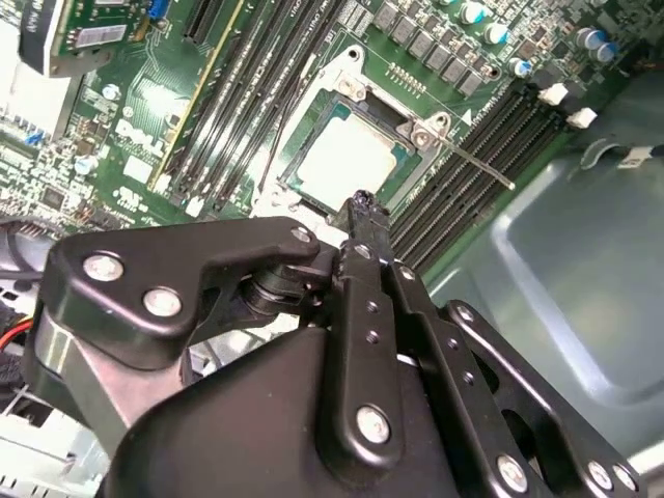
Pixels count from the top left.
Work out which of pixel (x=590, y=405) and pixel (x=625, y=87) is closer to the camera. Pixel (x=590, y=405).
am i right that pixel (x=357, y=244) is further from camera than pixel (x=82, y=161)
Reply YES or NO. NO.
how far is pixel (x=590, y=405) from pixel (x=357, y=244) in real life
Report lengths in inches. Roughly is fine. 4 inches.
What is the distance between the camera and pixel (x=497, y=148)? Report lengths in inches. Roughly is fine. 9 inches.
